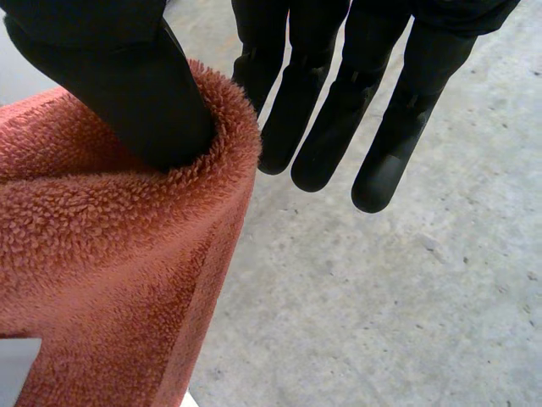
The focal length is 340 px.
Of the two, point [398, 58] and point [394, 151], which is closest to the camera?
point [394, 151]
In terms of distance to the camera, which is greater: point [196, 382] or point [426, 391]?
point [196, 382]
